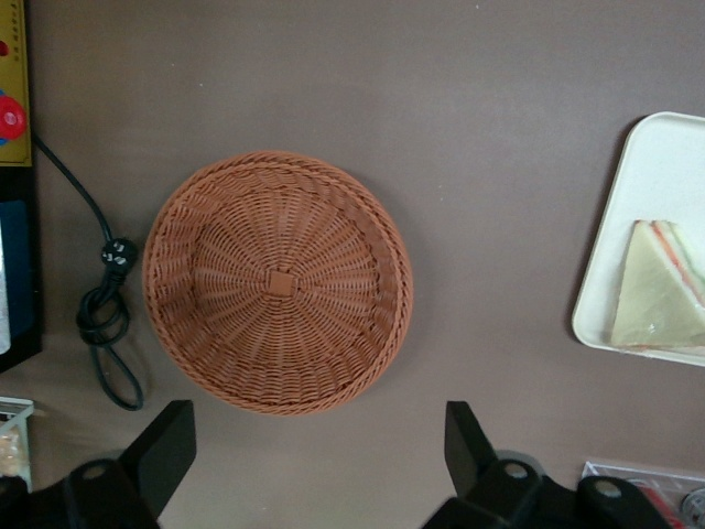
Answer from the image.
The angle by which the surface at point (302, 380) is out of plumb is 33°.
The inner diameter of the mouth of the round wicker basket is 273 millimeters.
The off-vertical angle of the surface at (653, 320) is 22°.
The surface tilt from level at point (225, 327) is 3°.
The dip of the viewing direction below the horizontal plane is 77°.
